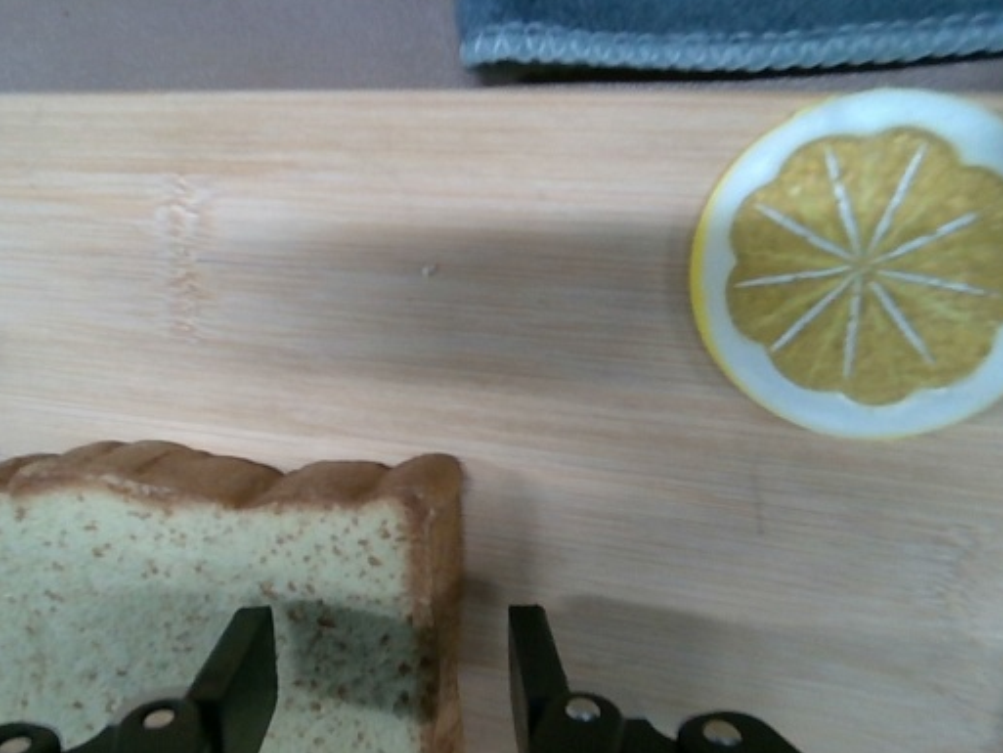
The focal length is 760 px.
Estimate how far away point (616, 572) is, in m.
0.156
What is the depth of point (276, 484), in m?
0.165
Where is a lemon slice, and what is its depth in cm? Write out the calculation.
Location: (876, 278)
Edge pixels: (875, 90), (875, 437)
Size in the image = 437 - 90 = 347 px
Actual size: about 5.9 cm
Distance = focal length * actual size / size in the image = 760 * 5.9 / 347 = 12.9 cm
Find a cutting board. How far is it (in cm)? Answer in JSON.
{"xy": [276, 278], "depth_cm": 16.3}
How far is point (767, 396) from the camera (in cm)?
13.8
